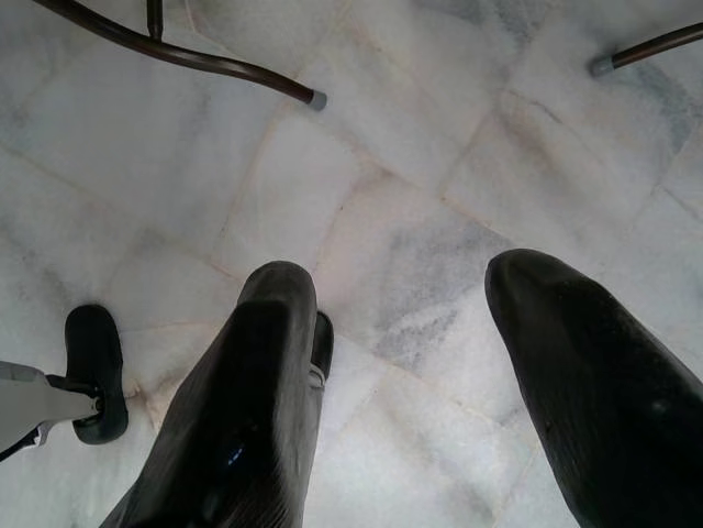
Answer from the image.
Depth of the spot at pixel (587, 72) from the viewer? Measure in metres. Digits only.

0.696

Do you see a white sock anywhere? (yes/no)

no

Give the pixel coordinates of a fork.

not visible

Give me the depth of the spot at pixel (34, 321). Measure in metres. Digits only.

0.648

